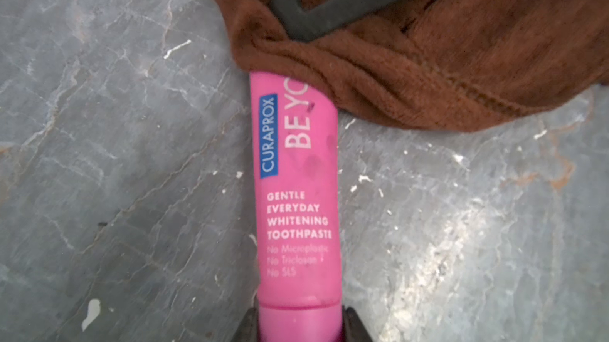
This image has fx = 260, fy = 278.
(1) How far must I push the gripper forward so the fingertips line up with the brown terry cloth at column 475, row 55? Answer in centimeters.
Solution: 6.0 cm
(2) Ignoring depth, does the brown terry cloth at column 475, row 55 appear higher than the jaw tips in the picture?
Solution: yes
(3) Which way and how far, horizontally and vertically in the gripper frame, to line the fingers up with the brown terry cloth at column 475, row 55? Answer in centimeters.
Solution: 7.7 cm to the right; 8.0 cm up
